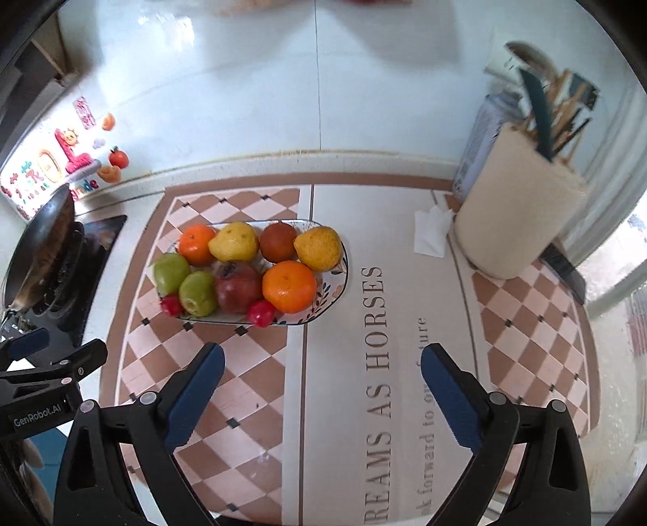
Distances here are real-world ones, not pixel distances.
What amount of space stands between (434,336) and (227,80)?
1.613ft

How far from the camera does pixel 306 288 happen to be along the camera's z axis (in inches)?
11.24

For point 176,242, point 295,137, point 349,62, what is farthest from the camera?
point 295,137

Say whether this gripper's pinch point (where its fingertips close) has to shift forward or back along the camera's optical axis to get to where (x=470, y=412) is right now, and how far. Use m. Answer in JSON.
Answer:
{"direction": "back", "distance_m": 0.062}

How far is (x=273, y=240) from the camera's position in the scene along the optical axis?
312 mm

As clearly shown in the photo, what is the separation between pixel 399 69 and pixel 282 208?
1.015 feet

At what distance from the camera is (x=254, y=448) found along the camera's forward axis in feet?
0.778

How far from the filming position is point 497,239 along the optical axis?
0.948ft

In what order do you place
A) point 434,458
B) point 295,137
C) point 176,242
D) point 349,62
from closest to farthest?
point 434,458, point 349,62, point 176,242, point 295,137

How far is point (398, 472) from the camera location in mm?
217

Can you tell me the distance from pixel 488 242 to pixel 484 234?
15 mm

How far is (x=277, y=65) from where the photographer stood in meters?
0.273

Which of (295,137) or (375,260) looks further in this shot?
(295,137)

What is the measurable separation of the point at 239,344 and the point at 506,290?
41.6 cm

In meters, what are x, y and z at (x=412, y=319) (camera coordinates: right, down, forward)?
(0.120, 0.059, 0.314)

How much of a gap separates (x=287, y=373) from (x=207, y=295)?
0.136 metres

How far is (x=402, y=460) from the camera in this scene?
0.225m

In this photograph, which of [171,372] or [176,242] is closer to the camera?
[171,372]

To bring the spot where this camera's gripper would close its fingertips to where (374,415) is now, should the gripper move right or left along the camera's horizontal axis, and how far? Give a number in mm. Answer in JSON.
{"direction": "right", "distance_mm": 61}

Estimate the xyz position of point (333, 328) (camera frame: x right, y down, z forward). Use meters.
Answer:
(0.014, 0.068, 0.312)

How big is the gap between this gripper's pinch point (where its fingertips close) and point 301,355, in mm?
180

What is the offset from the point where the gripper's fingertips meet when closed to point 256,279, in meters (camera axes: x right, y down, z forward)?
(-0.077, -0.032, 0.155)

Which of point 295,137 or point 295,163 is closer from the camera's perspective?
point 295,137

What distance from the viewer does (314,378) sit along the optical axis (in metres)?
0.281

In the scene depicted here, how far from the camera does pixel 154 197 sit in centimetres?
45.9

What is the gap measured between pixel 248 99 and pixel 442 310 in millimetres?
445

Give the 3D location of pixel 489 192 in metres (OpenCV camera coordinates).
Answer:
(0.230, -0.113, 0.273)
